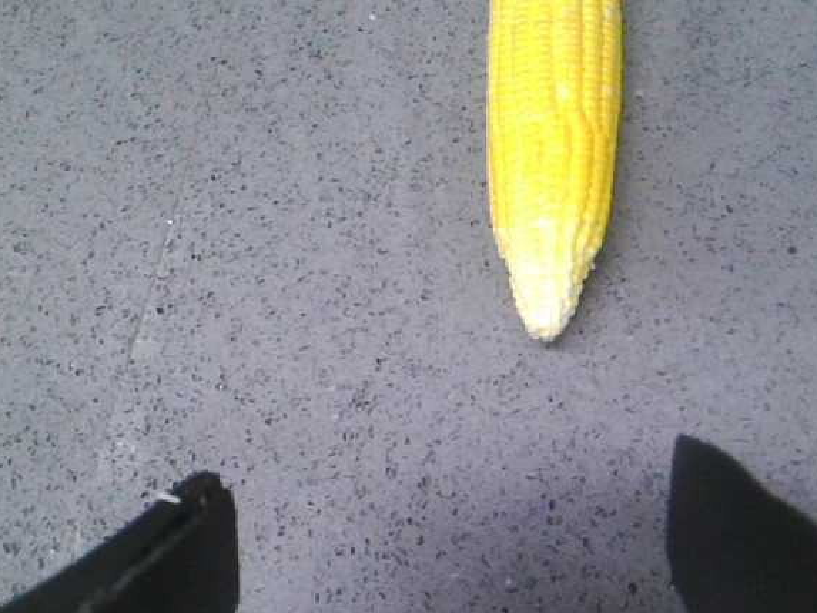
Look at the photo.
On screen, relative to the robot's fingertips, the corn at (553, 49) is higher.
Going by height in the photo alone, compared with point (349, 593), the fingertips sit higher.
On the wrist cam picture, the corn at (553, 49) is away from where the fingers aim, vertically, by 7.5 cm up.
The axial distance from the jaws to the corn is 16.9 cm.
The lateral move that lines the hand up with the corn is 3.5 cm to the right.
